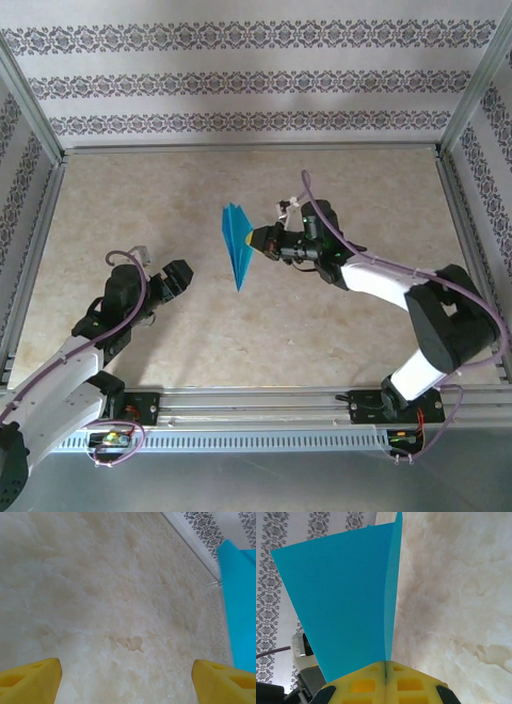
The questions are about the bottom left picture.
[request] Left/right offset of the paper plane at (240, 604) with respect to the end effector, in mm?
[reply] Right by 121mm
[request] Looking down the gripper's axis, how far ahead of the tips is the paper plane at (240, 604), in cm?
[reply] 8.4cm
